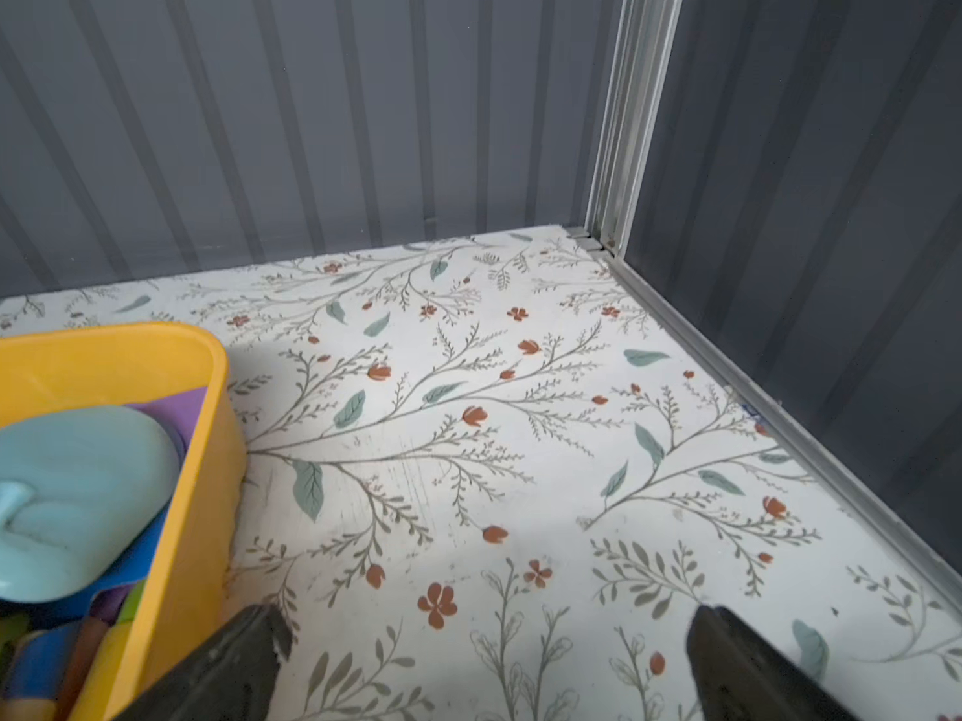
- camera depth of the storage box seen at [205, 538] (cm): 16.6
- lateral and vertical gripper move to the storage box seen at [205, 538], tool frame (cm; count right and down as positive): (-11.0, 3.7)
